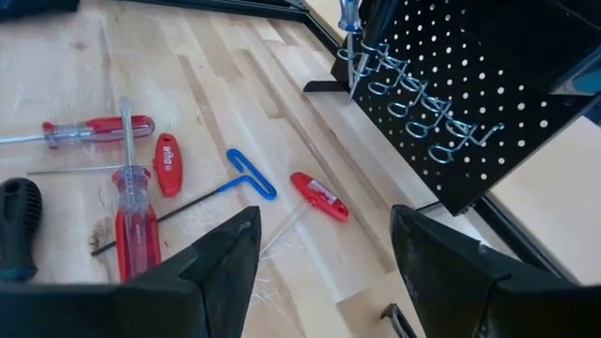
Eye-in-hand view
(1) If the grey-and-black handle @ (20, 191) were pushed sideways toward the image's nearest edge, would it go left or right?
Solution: left
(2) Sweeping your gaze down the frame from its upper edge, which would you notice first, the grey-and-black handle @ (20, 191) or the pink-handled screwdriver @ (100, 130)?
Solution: the pink-handled screwdriver
